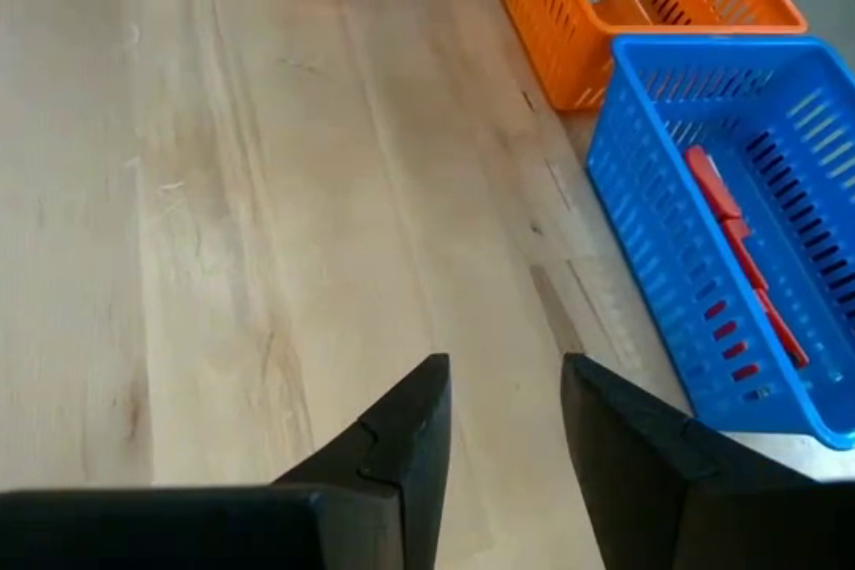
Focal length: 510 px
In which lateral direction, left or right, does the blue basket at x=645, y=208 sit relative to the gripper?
Right
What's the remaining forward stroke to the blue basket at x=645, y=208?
95 mm
